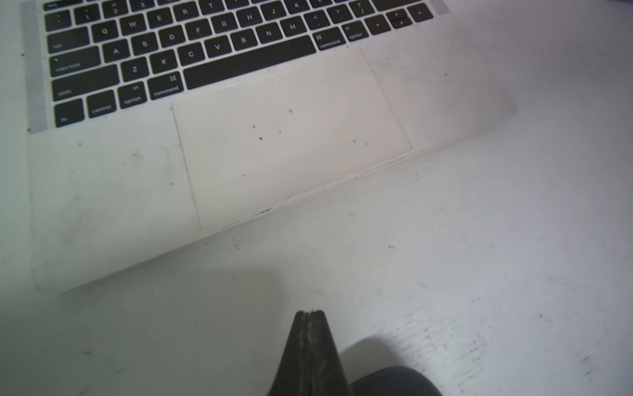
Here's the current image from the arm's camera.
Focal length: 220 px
Input: Along the viewing direction, how far away is the spot at (206, 90) (mm)? A rough figure will do. Answer in a sentence.
Output: The distance from the camera to the spot at (206, 90) is 149 mm.
Input: What is the direct line distance between the spot at (370, 265) and the spot at (206, 90) (mm)? A rough figure will do. Reply in plain English.
Output: Straight-line distance, the spot at (370, 265) to the spot at (206, 90): 149 mm.
Input: camera to the spot at (263, 246) distance pls
(in mm) A rough figure will do. Answer in a sentence.
Output: The distance from the camera to the spot at (263, 246) is 130 mm.
Input: How far does the camera sit from the spot at (138, 172) (mm)? A rough figure will do. Answer in a sentence.
Output: The scene depth at the spot at (138, 172) is 134 mm.
Input: Quick sanity check: the spot at (54, 27) more than 80 mm out from the camera? (Y/N)
Output: Y
Input: Tell me the distance between the camera and the spot at (431, 239). (in mm) A rough figure will do. Answer in a sentence.
Output: Along the camera's viewing axis, the spot at (431, 239) is 136 mm out.
